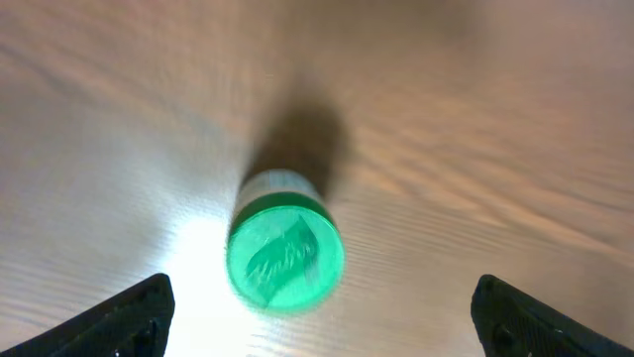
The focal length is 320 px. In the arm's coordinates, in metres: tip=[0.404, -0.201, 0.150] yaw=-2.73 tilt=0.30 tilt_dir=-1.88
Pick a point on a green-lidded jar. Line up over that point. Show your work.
Green-lidded jar: at (284, 247)
Where the gripper would land: (290, 215)
Gap right in the picture ~ -0.003 m
Gap up in the picture ~ -0.016 m
Picture right, in the arm's axes = (cos(yaw), sin(yaw)) = (cos(-2.73), sin(-2.73)) = (-0.916, -0.400)
Picture up, in the arm's axes = (-sin(yaw), cos(yaw)) = (0.400, -0.916)
Move = gap right * picture right + gap up * picture up = -0.003 * (-0.916, -0.400) + (-0.016) * (0.400, -0.916) = (-0.004, 0.016) m
New position = tip + move = (0.404, -0.201) + (-0.004, 0.016) = (0.400, -0.185) m
Length of the move = sqrt((-0.004)**2 + 0.016**2) = 0.016 m
Lined up before moving (within 0.02 m)? 0.016 < 0.02, so yes
